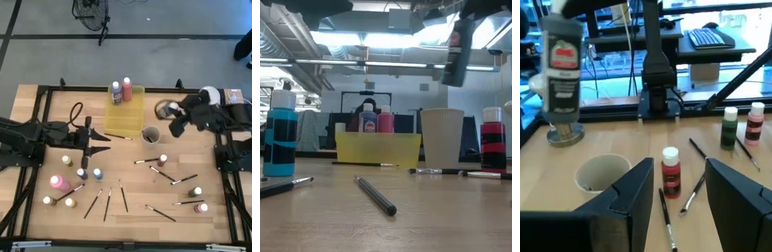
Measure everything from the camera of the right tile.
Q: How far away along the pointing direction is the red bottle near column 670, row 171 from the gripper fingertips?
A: ~0.24 meters
